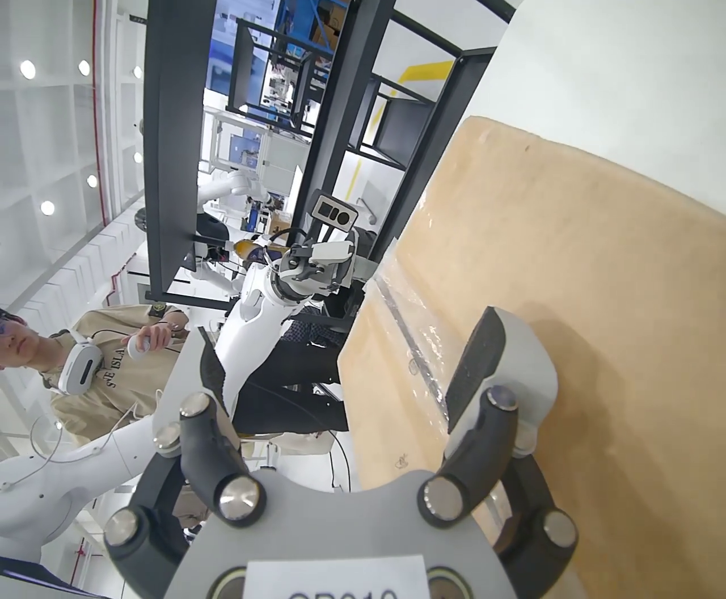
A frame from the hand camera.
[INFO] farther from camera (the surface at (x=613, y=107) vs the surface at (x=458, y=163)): the surface at (x=613, y=107)
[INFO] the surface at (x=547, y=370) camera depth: 76 mm
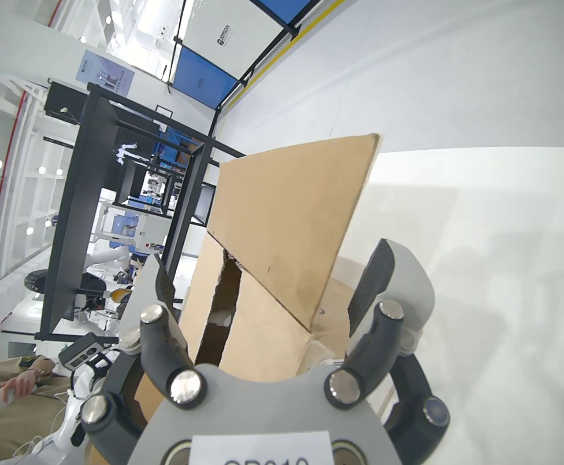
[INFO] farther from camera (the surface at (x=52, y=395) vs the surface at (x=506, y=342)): the surface at (x=52, y=395)
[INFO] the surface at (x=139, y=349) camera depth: 77 mm
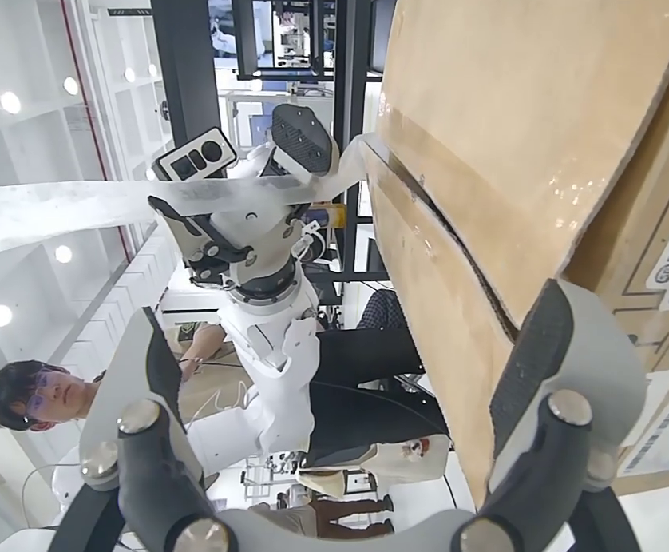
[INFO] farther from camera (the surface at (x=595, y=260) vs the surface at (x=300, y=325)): the surface at (x=300, y=325)
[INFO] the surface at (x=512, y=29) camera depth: 132 mm
